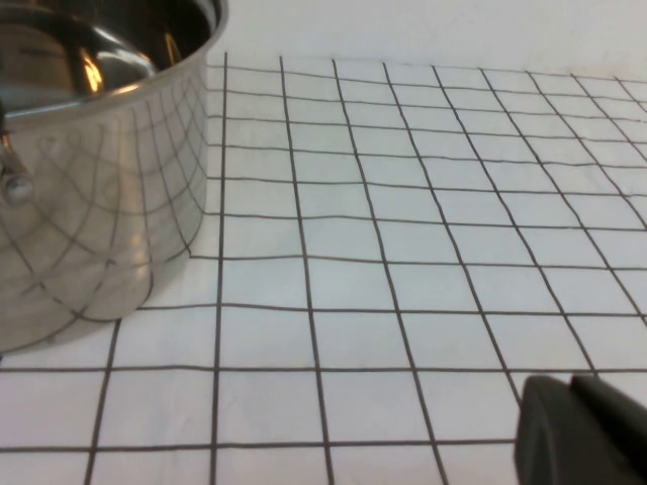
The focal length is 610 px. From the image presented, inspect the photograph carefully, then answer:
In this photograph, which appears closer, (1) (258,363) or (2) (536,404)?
(2) (536,404)

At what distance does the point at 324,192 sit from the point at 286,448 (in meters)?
0.180

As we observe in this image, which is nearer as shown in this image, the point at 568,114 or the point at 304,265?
the point at 304,265

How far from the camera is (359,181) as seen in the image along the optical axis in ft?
1.325

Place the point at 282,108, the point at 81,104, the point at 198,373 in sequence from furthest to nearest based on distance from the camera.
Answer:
the point at 282,108 → the point at 198,373 → the point at 81,104

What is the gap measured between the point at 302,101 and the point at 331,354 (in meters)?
0.239

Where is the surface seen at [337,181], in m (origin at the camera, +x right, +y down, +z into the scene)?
(0.010, -0.049, 0.400)

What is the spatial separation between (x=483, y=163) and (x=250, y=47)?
21.5cm

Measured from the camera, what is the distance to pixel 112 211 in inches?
9.89

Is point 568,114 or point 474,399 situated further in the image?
point 568,114

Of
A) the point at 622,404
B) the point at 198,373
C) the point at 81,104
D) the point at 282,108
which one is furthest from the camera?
the point at 282,108

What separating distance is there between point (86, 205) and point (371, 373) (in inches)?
5.81

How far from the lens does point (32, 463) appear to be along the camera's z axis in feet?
0.780

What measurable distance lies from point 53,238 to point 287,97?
27.0cm

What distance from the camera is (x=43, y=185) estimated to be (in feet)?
0.711

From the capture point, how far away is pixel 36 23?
341 millimetres

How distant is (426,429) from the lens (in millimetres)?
274

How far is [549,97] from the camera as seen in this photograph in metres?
0.530

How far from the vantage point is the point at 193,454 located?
0.250 m

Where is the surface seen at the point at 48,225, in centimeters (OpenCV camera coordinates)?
(-10.2, -1.1, 23.0)

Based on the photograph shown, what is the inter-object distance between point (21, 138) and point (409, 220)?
23.8 centimetres

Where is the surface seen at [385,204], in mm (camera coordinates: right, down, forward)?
(41, -33, 390)

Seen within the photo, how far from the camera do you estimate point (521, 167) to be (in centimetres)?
44.4
